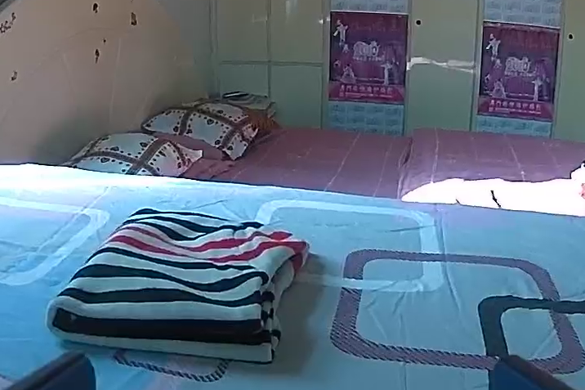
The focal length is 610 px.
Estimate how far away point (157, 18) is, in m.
2.331
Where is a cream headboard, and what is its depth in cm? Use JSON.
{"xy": [81, 57], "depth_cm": 184.9}
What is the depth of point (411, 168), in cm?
202.0
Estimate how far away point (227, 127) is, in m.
2.228
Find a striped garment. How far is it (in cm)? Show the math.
Position in the image: (180, 282)
Opposite edges: (78, 272), (282, 293)
Span in the image = √((282 - 78)² + (293 - 272)²) = 205 px
Physical span ≈ 20.5 cm
Distance from the camera = focal length × physical span / span in the image = 610 × 20.5 / 205 = 61.0 cm
